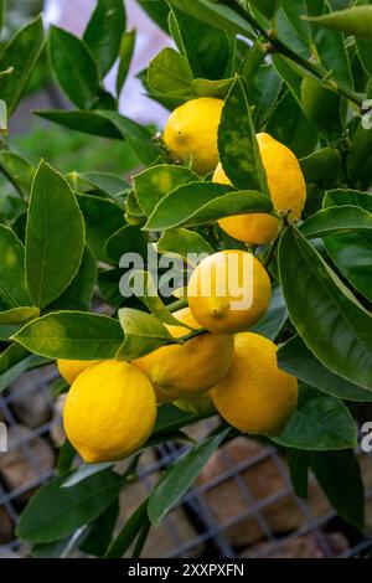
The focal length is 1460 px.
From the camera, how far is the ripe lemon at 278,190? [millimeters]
Approximately 939mm.

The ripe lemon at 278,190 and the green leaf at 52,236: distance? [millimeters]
It's about 161mm.

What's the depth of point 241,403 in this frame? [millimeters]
The camera is 961mm from point 241,403.

